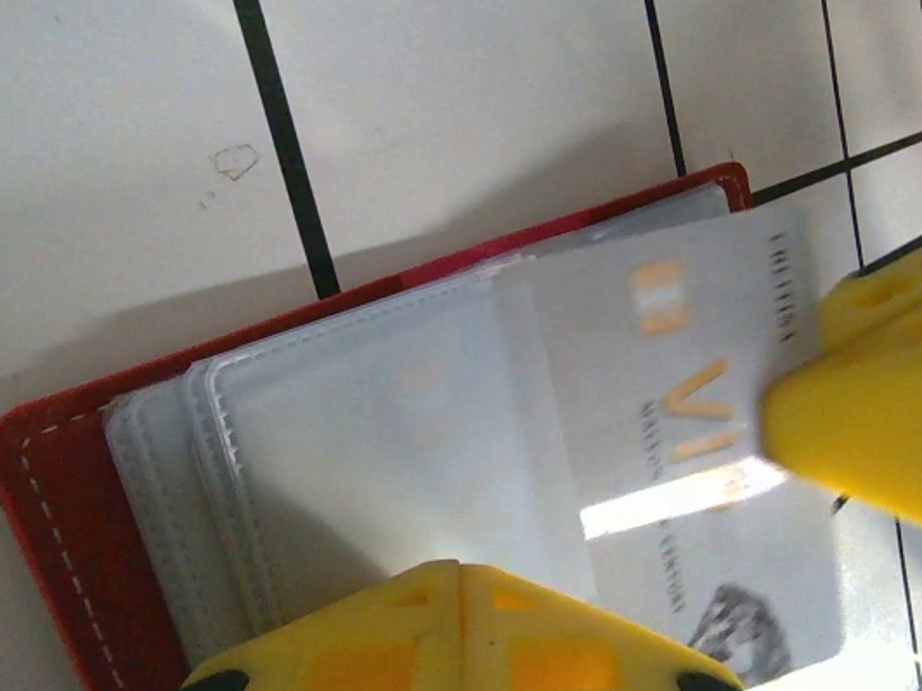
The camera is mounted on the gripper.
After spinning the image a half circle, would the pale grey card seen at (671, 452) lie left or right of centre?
left
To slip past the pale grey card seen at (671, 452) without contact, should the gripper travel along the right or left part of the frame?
left
